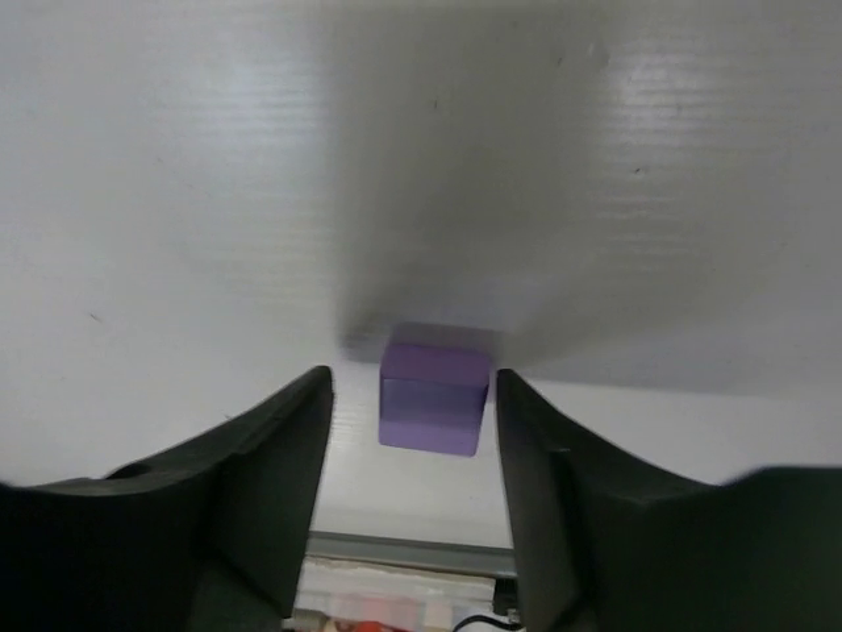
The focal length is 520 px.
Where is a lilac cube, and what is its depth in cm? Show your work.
Position in the image: (434, 387)
Opposite edges: (380, 393), (483, 404)
Span in pixels = √((483 − 380)² + (404 − 393)²) = 104 px
Real span ≈ 2.8 cm
Depth = focal length × real span ÷ span in pixels = 520 × 2.8 ÷ 104 = 14.0 cm
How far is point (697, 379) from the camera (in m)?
0.148
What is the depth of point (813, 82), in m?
0.083
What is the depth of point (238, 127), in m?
0.100
